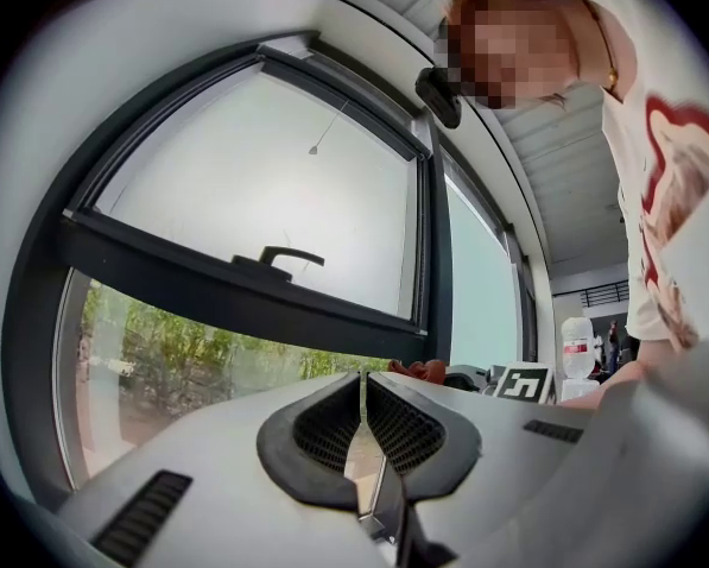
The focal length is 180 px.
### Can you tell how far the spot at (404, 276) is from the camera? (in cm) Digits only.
58.4

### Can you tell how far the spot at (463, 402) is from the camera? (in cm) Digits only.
6.3

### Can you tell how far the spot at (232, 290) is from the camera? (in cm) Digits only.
28.7

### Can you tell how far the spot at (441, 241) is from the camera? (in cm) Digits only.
57.8

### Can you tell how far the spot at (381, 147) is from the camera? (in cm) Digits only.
69.9

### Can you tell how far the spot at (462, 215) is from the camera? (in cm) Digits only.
101.5

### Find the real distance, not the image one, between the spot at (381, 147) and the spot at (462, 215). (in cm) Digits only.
68.7

